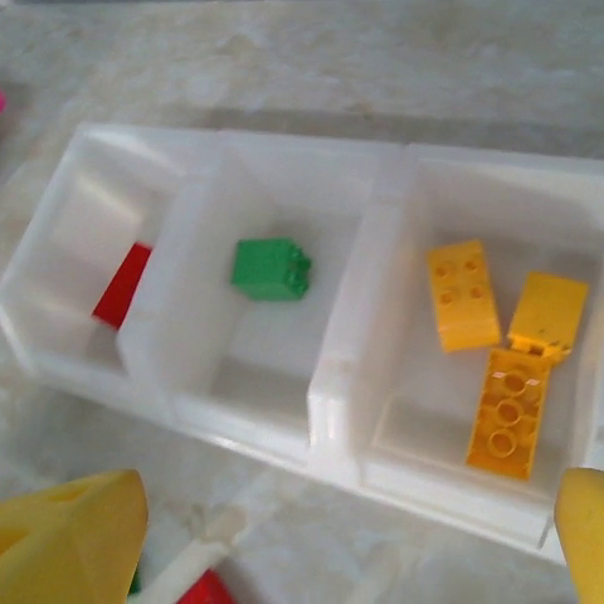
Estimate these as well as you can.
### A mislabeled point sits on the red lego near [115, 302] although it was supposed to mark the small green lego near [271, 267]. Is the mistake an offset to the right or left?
Left

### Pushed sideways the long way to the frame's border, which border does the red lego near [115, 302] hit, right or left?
Right

